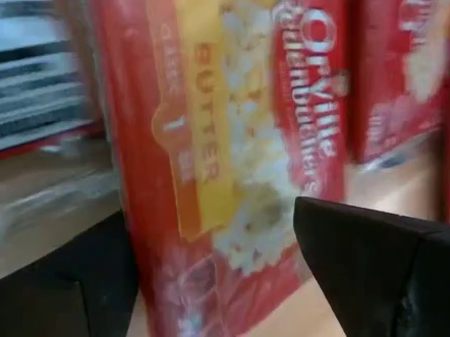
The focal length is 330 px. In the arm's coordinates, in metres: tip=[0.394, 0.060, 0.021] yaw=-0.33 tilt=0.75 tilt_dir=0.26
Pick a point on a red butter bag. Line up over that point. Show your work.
Red butter bag: at (236, 132)
Where the gripper would land: (218, 214)
Gap right in the image ~ -0.004 m
Gap up in the image ~ 0.026 m
Image right, in the arm's axes = (cos(yaw), sin(yaw)) = (cos(-0.33), sin(-0.33)) = (0.946, -0.324)
Image up, in the arm's axes = (-sin(yaw), cos(yaw)) = (0.324, 0.946)
Move = gap right * image right + gap up * image up = -0.004 * (0.946, -0.324) + 0.026 * (0.324, 0.946) = (0.005, 0.026) m
Target = tip + move = (0.394, 0.060) + (0.005, 0.026) = (0.399, 0.086) m
Distance to move = sqrt(0.005**2 + 0.026**2) = 0.026 m
Already lined up (within 0.02 m)? 0.026 >= 0.02, so no
